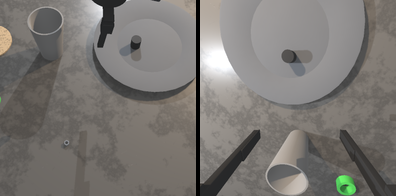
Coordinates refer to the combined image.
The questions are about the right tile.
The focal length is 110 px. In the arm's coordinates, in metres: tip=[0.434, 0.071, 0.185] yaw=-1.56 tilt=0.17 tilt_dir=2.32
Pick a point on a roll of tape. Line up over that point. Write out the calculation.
Roll of tape: at (345, 188)
Where the gripper would land: (309, 101)
Gap right in the picture ≈ 0.102 m
Gap up in the picture ≈ -0.254 m
Picture right, in the arm's axes = (cos(yaw), sin(yaw)) = (cos(-1.56), sin(-1.56)) = (0.011, -1.000)
Picture up, in the arm's axes = (-sin(yaw), cos(yaw)) = (1.000, 0.011)
Move = gap right * picture right + gap up * picture up = 0.102 * (0.011, -1.000) + (-0.254) * (1.000, 0.011) = (-0.253, -0.105) m
Target = tip + move = (0.434, 0.071) + (-0.253, -0.105) = (0.181, -0.034) m
Distance to move = sqrt((-0.253)^2 + (-0.105)^2) = 0.274 m
Lined up before the move (within 0.02 m)? 0.274 >= 0.02, so no
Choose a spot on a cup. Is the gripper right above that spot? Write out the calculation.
Cup: at (289, 174)
Where the gripper would land: (309, 101)
Gap right in the picture ≈ -0.034 m
Gap up in the picture ≈ -0.139 m
Picture right, in the arm's axes = (cos(yaw), sin(yaw)) = (cos(-1.56), sin(-1.56)) = (0.011, -1.000)
Picture up, in the arm's axes = (-sin(yaw), cos(yaw)) = (1.000, 0.011)
Move = gap right * picture right + gap up * picture up = -0.034 * (0.011, -1.000) + (-0.139) * (1.000, 0.011) = (-0.139, 0.032) m
Target = tip + move = (0.434, 0.071) + (-0.139, 0.032) = (0.295, 0.103) m
Distance to move = sqrt((-0.139)^2 + 0.032^2) = 0.143 m
Lined up (within 0.02 m)? 0.143 >= 0.02, so no
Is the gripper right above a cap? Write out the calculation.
Cap: at (289, 56)
Where the gripper would land: (309, 101)
Gap right in the picture ≈ -0.035 m
Gap up in the picture ≈ 0.088 m
Picture right, in the arm's axes = (cos(yaw), sin(yaw)) = (cos(-1.56), sin(-1.56)) = (0.011, -1.000)
Picture up, in the arm's axes = (-sin(yaw), cos(yaw)) = (1.000, 0.011)
Move = gap right * picture right + gap up * picture up = -0.035 * (0.011, -1.000) + 0.088 * (1.000, 0.011) = (0.088, 0.036) m
Target = tip + move = (0.434, 0.071) + (0.088, 0.036) = (0.522, 0.107) m
Distance to move = sqrt(0.088^2 + 0.036^2) = 0.095 m
Lined up (within 0.02 m)? 0.095 >= 0.02, so no
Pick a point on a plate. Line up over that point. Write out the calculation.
Plate: at (295, 25)
Where the gripper would land: (309, 101)
Gap right in the picture ≈ -0.027 m
Gap up in the picture ≈ 0.143 m
Picture right, in the arm's axes = (cos(yaw), sin(yaw)) = (cos(-1.56), sin(-1.56)) = (0.011, -1.000)
Picture up, in the arm's axes = (-sin(yaw), cos(yaw)) = (1.000, 0.011)
Move = gap right * picture right + gap up * picture up = -0.027 * (0.011, -1.000) + 0.143 * (1.000, 0.011) = (0.143, 0.029) m
Target = tip + move = (0.434, 0.071) + (0.143, 0.029) = (0.577, 0.100) m
Distance to move = sqrt(0.143^2 + 0.029^2) = 0.146 m
Lined up before the move (within 0.02 m)? 0.146 >= 0.02, so no
